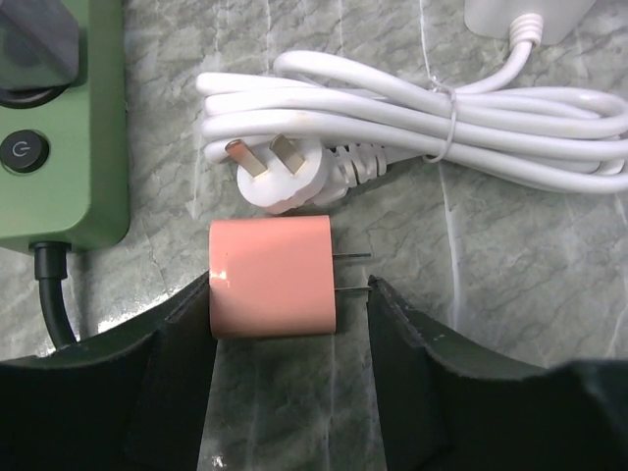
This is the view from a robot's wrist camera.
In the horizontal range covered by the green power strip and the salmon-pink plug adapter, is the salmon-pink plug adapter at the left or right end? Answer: right
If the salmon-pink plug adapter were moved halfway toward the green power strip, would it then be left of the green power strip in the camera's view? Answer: no
